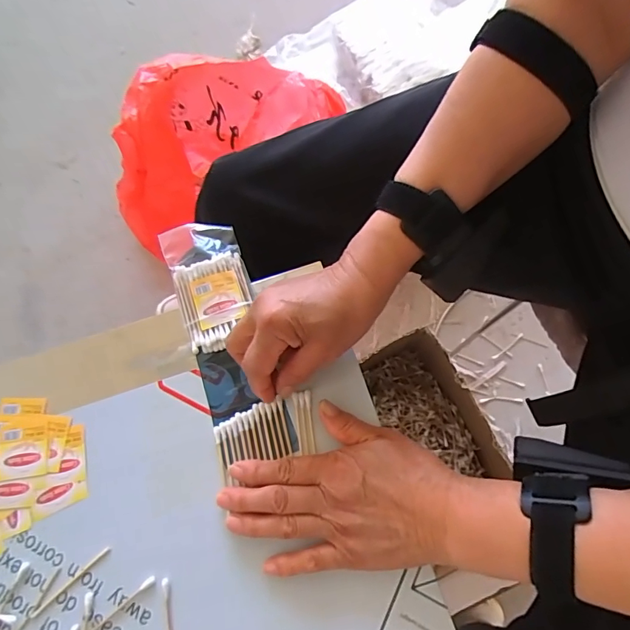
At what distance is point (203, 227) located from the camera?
40.1 centimetres

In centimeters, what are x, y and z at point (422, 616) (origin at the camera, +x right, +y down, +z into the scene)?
(7.4, 20.8, 30.8)

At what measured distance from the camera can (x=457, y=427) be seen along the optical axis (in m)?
0.71

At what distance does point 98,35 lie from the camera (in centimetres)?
115.4

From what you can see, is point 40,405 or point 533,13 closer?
point 533,13

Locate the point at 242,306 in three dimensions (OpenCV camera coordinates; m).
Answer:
(-0.060, -0.007, 0.372)

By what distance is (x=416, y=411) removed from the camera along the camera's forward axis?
0.72m

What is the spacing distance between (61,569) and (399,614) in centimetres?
24.8

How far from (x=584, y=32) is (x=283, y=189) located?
223 mm

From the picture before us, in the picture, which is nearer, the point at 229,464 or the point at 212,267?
the point at 229,464

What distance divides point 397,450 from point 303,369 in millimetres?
86

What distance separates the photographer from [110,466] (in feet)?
1.16

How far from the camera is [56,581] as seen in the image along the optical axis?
0.33 m

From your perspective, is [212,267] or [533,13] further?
[212,267]

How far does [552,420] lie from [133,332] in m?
0.36

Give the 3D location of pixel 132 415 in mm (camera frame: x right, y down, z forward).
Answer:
(-149, 82, 364)

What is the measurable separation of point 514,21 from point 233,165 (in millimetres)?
236

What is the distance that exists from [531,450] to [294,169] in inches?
11.04

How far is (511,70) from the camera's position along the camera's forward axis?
253 millimetres

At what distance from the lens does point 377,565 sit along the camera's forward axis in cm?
30.3

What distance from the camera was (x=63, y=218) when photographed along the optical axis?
3.140 feet
